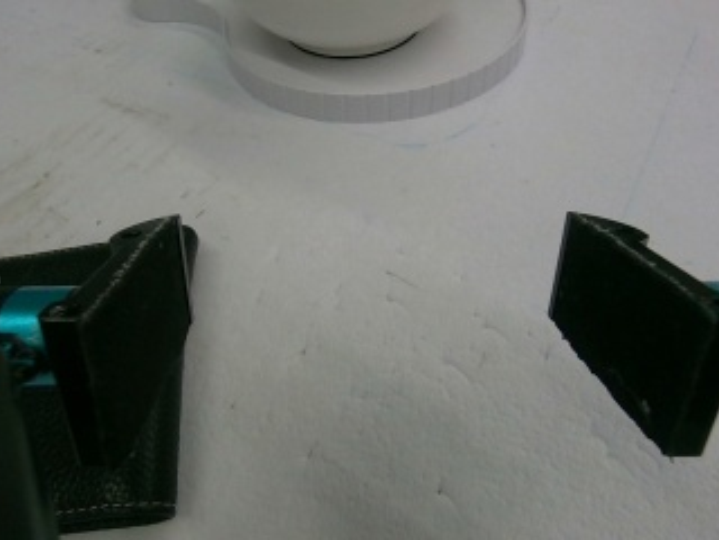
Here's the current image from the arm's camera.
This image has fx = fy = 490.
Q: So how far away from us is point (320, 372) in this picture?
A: 156 mm.
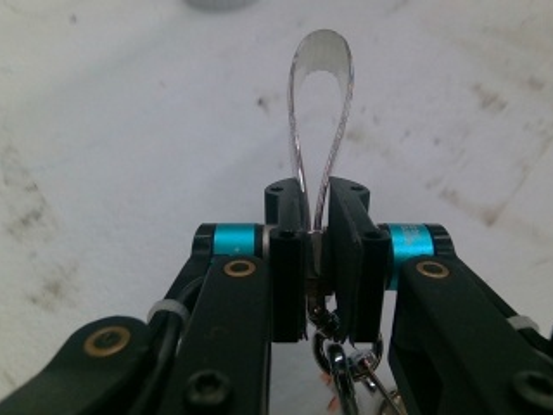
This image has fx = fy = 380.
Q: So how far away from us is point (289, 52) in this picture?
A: 219 mm.
